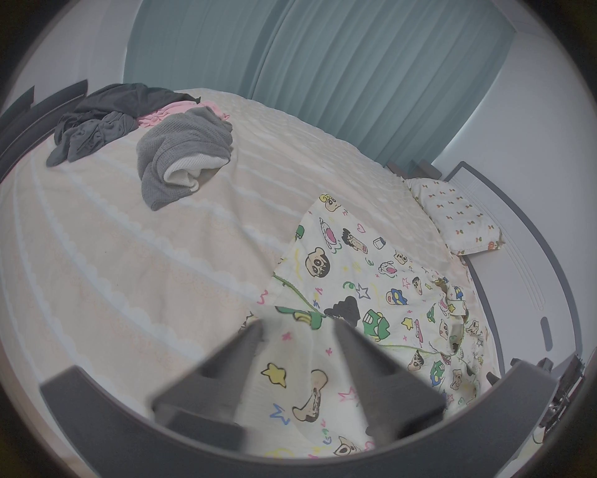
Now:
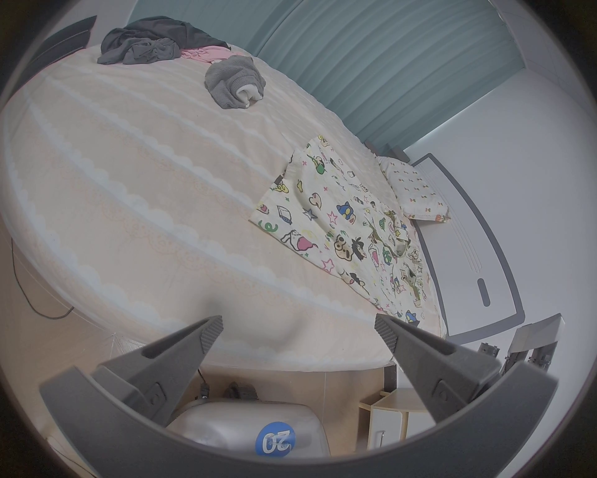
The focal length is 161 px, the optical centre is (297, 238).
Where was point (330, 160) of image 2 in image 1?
[344, 235]
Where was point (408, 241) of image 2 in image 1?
[465, 315]
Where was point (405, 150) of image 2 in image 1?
[433, 163]
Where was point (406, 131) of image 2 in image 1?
[429, 141]
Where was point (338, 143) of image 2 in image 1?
[355, 188]
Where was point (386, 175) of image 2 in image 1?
[420, 202]
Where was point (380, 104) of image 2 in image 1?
[394, 118]
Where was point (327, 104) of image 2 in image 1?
[337, 132]
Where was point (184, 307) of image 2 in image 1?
out of view
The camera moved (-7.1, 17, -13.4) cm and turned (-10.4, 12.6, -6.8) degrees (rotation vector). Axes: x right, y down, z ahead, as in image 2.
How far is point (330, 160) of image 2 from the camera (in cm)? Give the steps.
In image 1: (344, 235)
Lens distortion: too large to triangulate
Depth by eye ≈ 42.8 cm
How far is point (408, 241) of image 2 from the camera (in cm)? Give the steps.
In image 1: (465, 315)
Lens distortion: too large to triangulate
Depth by eye ≈ 51.5 cm
